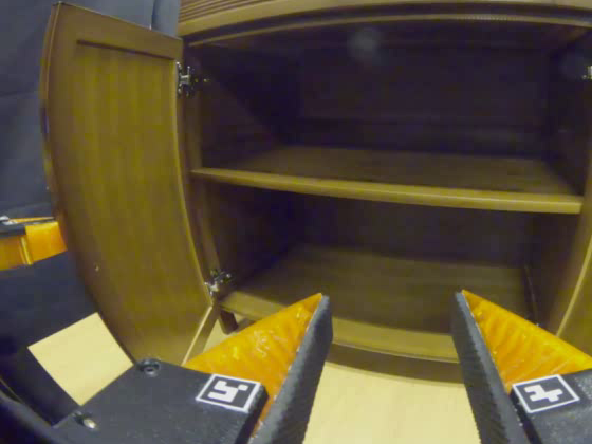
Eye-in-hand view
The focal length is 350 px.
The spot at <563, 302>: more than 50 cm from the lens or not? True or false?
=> False
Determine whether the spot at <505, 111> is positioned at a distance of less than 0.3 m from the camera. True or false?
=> False
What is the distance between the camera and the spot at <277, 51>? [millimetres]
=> Looks like 561 mm.
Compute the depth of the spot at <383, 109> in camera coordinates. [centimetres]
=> Somewhere near 60.8 cm.
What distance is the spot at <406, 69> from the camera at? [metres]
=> The spot at <406, 69> sits about 0.555 m away.
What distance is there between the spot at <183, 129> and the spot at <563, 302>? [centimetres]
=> 56.9 cm
